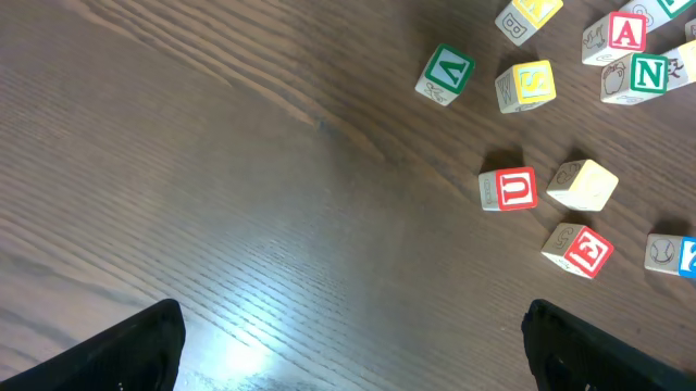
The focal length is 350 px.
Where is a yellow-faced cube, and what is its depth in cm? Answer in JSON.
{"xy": [583, 183], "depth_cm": 26.2}
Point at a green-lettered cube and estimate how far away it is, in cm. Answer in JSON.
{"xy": [450, 65], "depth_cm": 26.0}
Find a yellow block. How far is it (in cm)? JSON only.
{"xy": [533, 74], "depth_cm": 26.3}
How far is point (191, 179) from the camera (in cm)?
28.0
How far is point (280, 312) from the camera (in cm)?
28.0
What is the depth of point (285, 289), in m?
0.281
